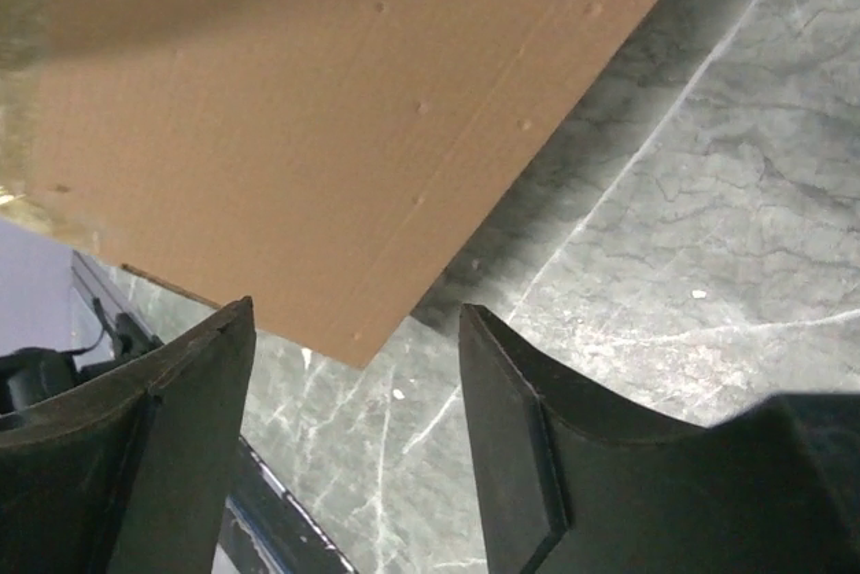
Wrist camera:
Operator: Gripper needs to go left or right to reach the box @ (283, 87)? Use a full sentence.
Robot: Relative to my fingers, the box @ (283, 87) is on my left.
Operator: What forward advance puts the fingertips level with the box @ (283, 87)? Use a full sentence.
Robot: Counting only the direction the gripper points, the box @ (283, 87) is ahead of the jaw tips by 86 mm.
